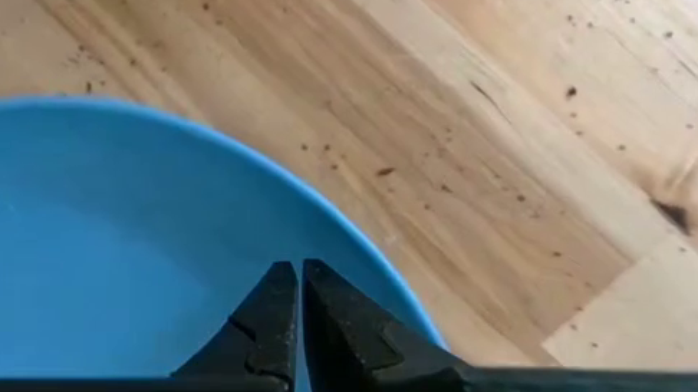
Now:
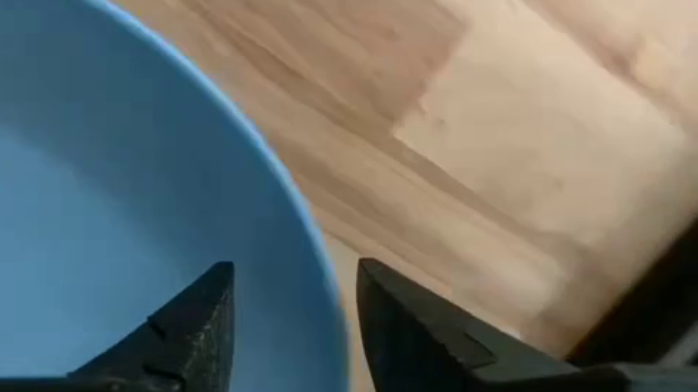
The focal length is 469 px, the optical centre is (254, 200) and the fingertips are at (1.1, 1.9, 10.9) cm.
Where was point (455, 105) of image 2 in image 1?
[609, 331]
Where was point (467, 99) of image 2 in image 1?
[621, 327]
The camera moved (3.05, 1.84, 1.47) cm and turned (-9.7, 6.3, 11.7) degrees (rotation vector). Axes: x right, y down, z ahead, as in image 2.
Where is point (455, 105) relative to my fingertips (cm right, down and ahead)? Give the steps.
Match in image 1: (609, 331)
Lens distortion: small
Corrected for the turn = (609, 331) rotated by (9.7, -6.3, -11.7) degrees = (538, 180)
Disparity in x = 538 - 455 = 83 px
Pixels from centre = 538 - 254 = 284 px
Depth = (focal length * move right - pixels from centre * move ahead) / disparity = (469 * 3.05 - 284 * 1.47) / 83 = (1430.45 - 417.48) / 83 = 1012.97 / 83 = 12.2 cm
Right of the camera = (x - centre x) * depth / focal length = (455 - 254) * 12.2 / 469 = 5.2 cm
Down from the camera = (y - centre y) * depth / focal length = (105 - 200) * 12.2 / 469 = -2.5 cm
Offset = (right, down, depth) - fingertips = (5.2, -2.5, 12.2) - (1.1, 1.9, 10.9) = (4.1, -4.4, 1.3) cm
If I closed now, would that point be between the fingertips? no
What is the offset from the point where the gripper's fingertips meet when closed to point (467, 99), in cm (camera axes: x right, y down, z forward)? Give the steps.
Match in image 1: (621, 327)
Lens distortion: small
Corrected for the turn = (621, 327) rotated by (9.7, -6.3, -11.7) degrees = (548, 175)
Disparity in x = 548 - 467 = 81 px
Pixels from centre = 548 - 254 = 294 px
Depth = (focal length * move right - pixels from centre * move ahead) / disparity = (469 * 3.05 - 294 * 1.47) / 81 = (1430.45 - 432.18) / 81 = 998.27 / 81 = 12.3 cm
Right of the camera = (x - centre x) * depth / focal length = (467 - 254) * 12.3 / 469 = 5.6 cm
Down from the camera = (y - centre y) * depth / focal length = (99 - 200) * 12.3 / 469 = -2.6 cm
Offset = (right, down, depth) - fingertips = (5.6, -2.6, 12.3) - (1.1, 1.9, 10.9) = (4.5, -4.5, 1.4) cm
If I closed now, would that point be between the fingertips? no
